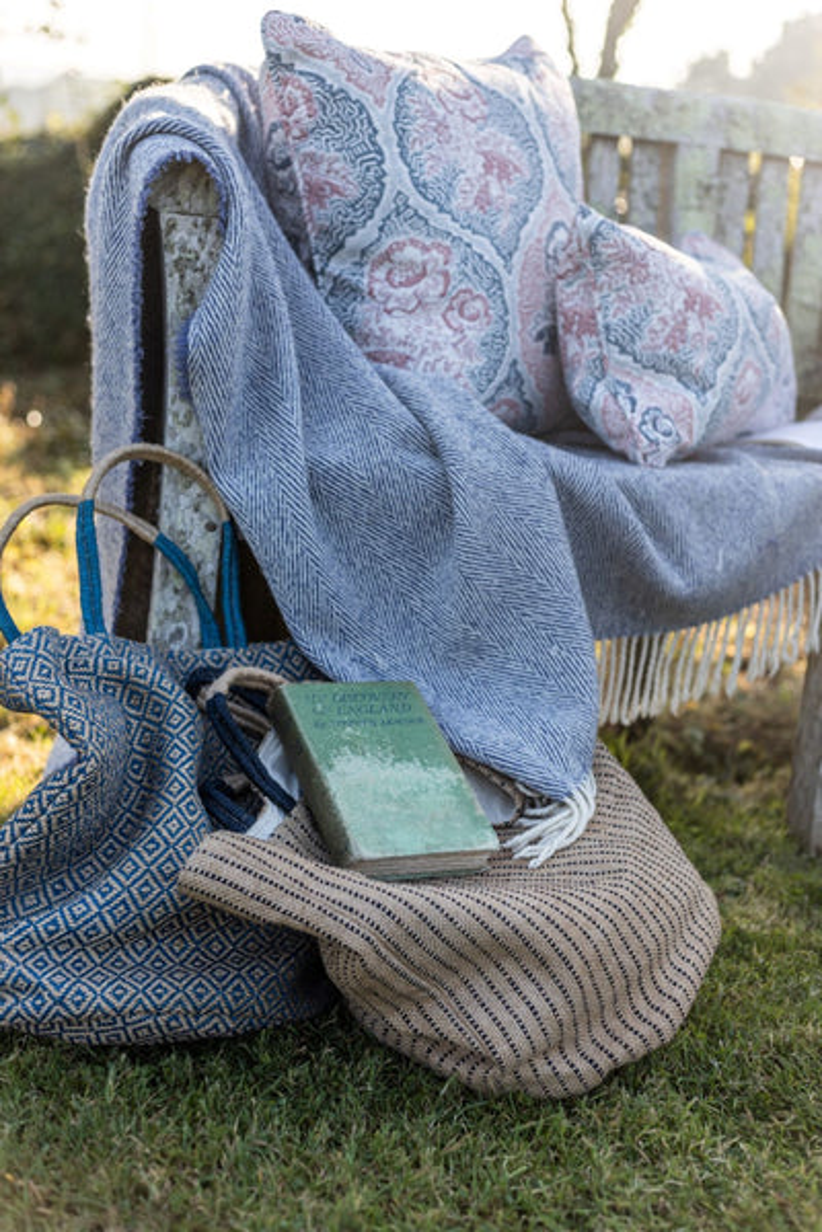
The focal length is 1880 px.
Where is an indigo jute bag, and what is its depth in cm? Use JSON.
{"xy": [496, 941], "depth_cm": 143.0}
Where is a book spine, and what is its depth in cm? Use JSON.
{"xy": [311, 781], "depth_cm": 154.0}
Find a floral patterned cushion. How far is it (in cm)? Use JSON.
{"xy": [430, 206], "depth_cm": 185.3}
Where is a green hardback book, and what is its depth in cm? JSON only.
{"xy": [381, 779], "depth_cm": 155.1}
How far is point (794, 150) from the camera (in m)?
2.47
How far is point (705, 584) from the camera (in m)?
1.86
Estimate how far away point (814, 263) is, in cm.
250.8
